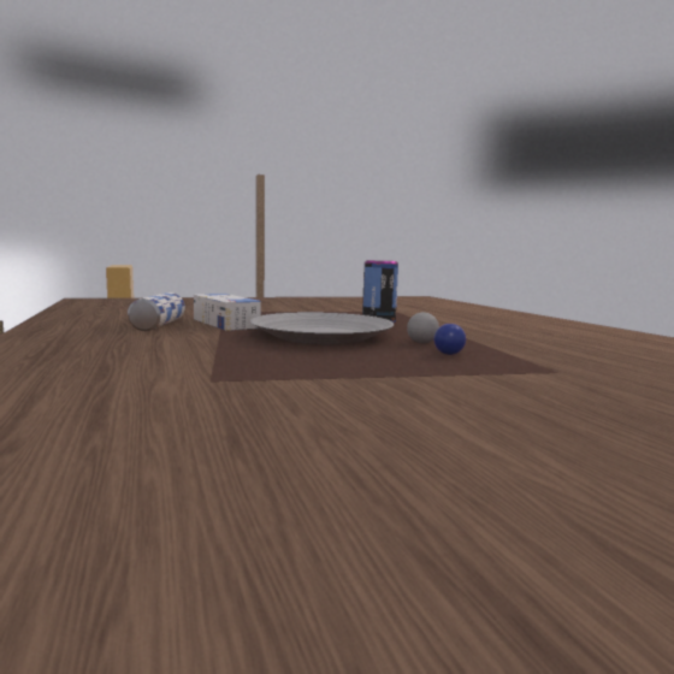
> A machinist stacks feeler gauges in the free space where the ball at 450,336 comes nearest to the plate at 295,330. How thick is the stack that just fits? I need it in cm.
7.8
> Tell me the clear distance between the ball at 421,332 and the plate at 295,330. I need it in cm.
2.2
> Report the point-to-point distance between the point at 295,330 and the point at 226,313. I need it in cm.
11.7
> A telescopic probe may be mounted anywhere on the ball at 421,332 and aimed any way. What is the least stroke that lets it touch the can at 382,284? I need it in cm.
15.8
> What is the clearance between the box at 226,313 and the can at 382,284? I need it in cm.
20.7
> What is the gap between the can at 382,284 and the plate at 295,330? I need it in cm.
5.4
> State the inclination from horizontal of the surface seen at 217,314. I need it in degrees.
90
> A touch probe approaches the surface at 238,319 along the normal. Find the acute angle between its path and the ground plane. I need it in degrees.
0
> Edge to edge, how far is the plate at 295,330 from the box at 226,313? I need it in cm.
1.4
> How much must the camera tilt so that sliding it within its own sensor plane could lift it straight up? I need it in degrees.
10
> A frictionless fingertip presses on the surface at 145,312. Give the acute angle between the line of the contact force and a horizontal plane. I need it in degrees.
0
